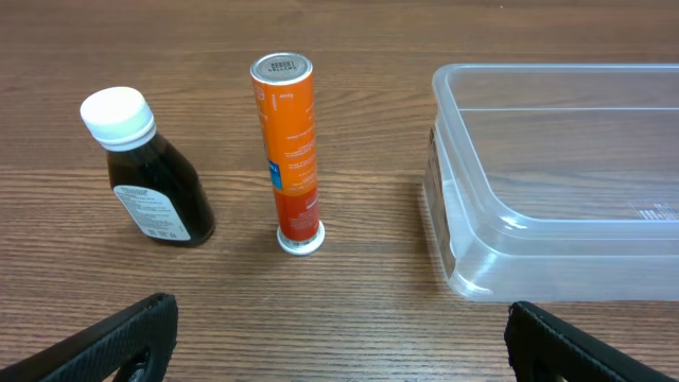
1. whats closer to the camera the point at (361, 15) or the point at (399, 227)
point at (399, 227)
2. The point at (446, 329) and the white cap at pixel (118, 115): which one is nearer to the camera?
white cap at pixel (118, 115)
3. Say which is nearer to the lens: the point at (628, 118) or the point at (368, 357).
point at (368, 357)
